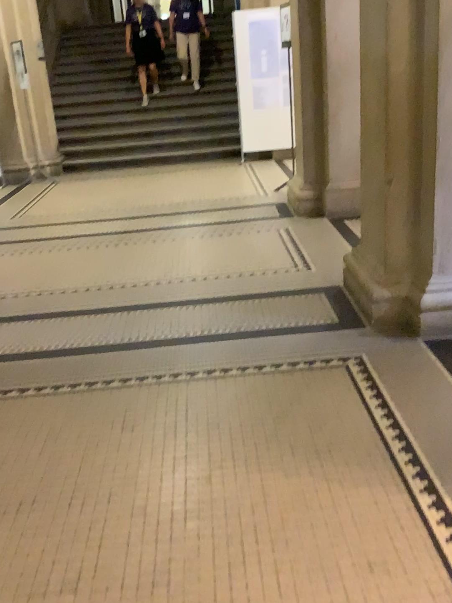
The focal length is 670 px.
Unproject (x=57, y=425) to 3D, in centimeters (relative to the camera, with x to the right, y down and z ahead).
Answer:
(-71, 52, 280)

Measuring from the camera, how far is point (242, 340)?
3.45m

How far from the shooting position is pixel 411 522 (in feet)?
6.74

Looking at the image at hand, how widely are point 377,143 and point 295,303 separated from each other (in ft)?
3.33

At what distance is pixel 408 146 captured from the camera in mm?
3296

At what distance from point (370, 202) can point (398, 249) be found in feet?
1.39

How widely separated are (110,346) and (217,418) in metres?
0.97

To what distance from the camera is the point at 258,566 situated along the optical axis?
1.94m

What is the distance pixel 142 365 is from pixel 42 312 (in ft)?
3.68

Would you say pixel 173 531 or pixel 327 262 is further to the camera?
pixel 327 262

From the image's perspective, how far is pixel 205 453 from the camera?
251 centimetres

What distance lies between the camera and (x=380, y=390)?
9.34ft

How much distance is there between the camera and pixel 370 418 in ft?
8.66

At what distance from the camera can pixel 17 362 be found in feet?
11.2

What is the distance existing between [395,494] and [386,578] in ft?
1.24

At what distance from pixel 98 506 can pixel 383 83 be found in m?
2.40

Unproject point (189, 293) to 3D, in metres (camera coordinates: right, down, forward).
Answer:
(-0.23, -0.05, 4.20)

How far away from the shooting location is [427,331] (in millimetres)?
3386

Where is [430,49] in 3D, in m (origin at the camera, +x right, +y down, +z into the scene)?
(0.94, -1.16, 3.08)
